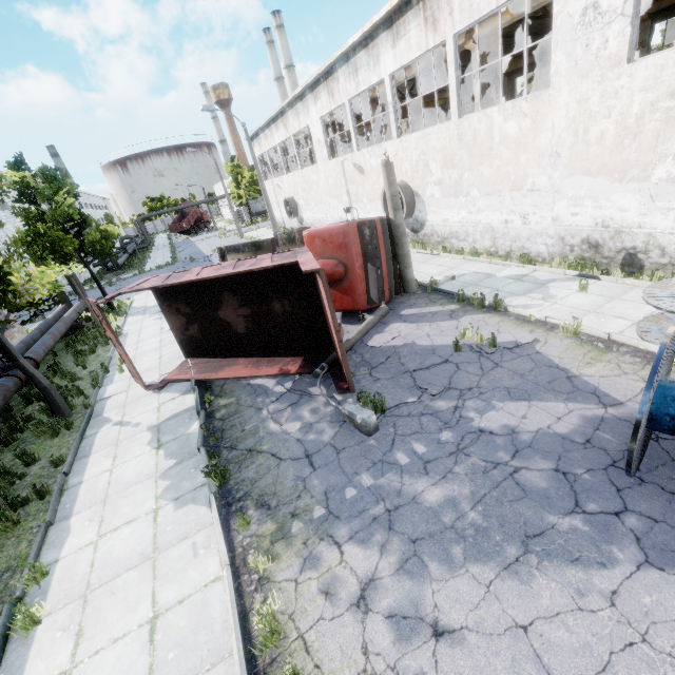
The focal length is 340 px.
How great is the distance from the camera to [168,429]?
336 inches

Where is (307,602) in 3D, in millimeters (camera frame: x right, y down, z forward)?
(-386, 3408, 4336)

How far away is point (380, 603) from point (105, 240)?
966 inches

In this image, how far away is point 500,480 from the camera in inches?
205

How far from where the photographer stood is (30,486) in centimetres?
720

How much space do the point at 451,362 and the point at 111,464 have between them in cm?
838

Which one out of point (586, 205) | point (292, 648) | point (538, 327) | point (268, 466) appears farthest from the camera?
point (586, 205)

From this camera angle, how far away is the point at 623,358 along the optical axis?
6.99 metres

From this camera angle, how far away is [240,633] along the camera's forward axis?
13.8 feet

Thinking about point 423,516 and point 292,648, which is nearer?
point 292,648

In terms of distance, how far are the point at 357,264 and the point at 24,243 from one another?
9.33 m

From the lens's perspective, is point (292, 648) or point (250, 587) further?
point (250, 587)

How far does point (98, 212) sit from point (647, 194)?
79.9m

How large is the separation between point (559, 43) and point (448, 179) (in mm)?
5696

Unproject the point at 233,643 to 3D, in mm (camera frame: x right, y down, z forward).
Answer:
(-1244, 3670, 4043)

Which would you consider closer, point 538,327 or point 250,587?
point 250,587

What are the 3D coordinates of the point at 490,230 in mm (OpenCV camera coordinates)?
(6330, -4416, 13922)

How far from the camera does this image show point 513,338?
848 cm

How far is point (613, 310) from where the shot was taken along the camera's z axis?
8.63 metres

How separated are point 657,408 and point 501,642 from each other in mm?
3349

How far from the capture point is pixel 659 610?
11.5 ft

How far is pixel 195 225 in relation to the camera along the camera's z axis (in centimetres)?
6481

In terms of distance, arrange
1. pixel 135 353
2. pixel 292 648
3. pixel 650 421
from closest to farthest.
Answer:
1. pixel 292 648
2. pixel 650 421
3. pixel 135 353
